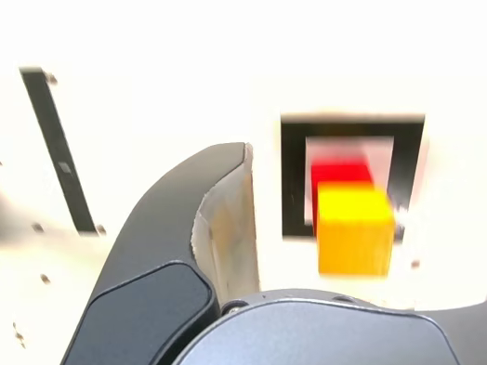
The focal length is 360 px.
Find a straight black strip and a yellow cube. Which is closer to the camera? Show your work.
Straight black strip: at (34, 78), depth ≈ 26.7 cm
Yellow cube: at (355, 213), depth ≈ 20.1 cm
Comparison: 20.1 < 26.7
Answer: yellow cube
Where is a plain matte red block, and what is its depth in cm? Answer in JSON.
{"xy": [350, 170], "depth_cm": 25.6}
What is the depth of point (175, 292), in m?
0.068
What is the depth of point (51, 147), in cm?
29.4
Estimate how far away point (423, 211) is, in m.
0.278
